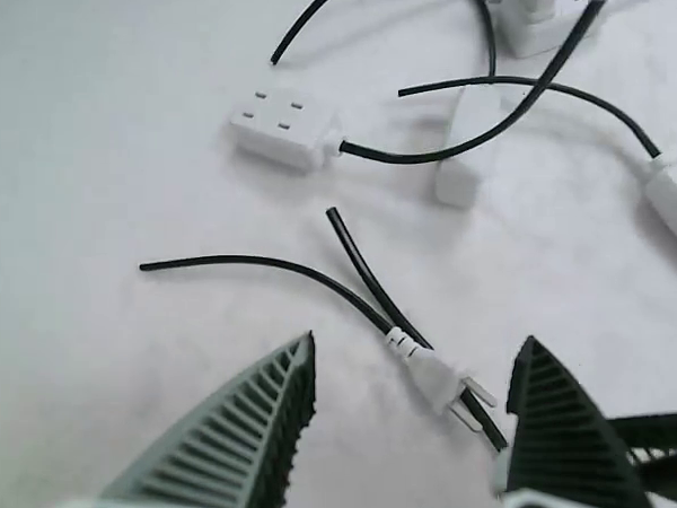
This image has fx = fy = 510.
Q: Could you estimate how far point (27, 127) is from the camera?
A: about 11.5 inches
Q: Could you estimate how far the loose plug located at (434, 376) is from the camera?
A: about 8.0 inches
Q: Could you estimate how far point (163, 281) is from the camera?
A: about 9.7 inches
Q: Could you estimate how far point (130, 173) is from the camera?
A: about 10.7 inches
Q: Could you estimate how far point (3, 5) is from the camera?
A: about 13.0 inches
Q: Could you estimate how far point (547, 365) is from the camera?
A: about 4.1 inches
